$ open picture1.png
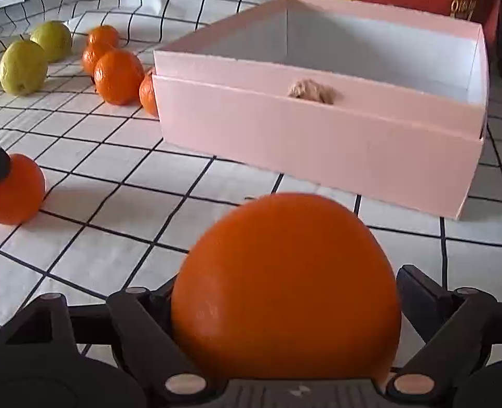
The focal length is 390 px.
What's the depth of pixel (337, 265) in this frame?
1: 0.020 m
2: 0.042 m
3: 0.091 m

3

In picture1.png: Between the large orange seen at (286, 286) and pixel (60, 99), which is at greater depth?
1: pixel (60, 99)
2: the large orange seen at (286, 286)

1

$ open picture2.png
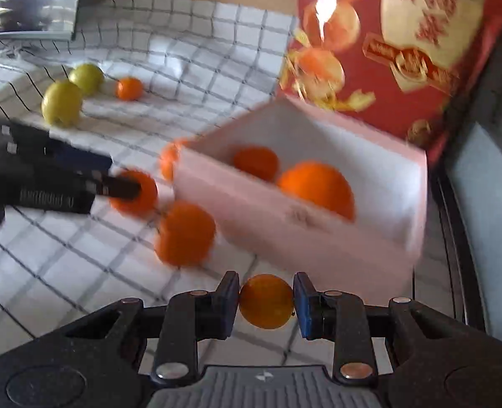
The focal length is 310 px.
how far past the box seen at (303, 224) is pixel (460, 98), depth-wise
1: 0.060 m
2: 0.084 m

2

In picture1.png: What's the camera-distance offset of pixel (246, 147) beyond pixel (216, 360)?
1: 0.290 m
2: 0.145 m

2

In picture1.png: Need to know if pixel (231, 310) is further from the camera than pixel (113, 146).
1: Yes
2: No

2

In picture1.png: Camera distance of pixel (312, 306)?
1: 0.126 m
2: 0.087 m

2

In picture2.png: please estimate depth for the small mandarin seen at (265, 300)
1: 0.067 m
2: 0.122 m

2

